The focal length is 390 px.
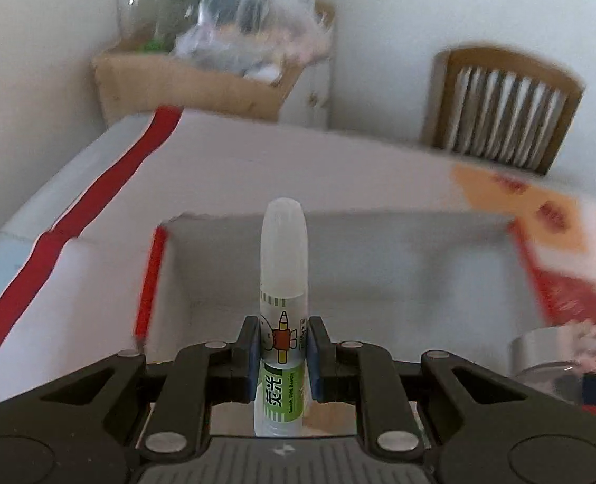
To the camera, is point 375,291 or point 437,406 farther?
point 375,291

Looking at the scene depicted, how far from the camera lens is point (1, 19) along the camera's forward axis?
0.36 m

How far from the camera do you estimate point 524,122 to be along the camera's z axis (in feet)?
3.33

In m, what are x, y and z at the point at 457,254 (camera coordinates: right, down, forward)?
(0.133, 0.011, 0.311)

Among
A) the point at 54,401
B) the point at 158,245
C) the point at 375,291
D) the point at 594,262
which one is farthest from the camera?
the point at 594,262

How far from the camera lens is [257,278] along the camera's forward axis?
32.4 centimetres

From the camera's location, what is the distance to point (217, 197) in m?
0.46

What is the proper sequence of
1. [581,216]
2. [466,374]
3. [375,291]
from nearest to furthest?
[466,374] → [375,291] → [581,216]

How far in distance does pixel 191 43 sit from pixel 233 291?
433mm

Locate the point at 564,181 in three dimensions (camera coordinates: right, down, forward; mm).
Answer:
(912, -199, 1119)

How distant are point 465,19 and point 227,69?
0.73 metres

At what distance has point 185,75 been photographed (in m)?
0.55

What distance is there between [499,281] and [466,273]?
0.03 m

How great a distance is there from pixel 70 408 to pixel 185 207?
40.1cm

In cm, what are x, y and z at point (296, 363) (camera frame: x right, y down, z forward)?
(0.0, 4.2, 13.4)

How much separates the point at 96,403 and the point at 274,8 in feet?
2.34

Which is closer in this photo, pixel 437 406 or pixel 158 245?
pixel 437 406

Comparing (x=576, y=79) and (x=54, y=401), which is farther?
(x=576, y=79)

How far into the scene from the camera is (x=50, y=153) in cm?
54.4

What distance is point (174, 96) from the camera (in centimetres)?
58.0

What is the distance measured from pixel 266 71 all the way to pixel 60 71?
34.6 cm

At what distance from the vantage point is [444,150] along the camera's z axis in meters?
1.11

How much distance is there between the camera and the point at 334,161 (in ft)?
1.66
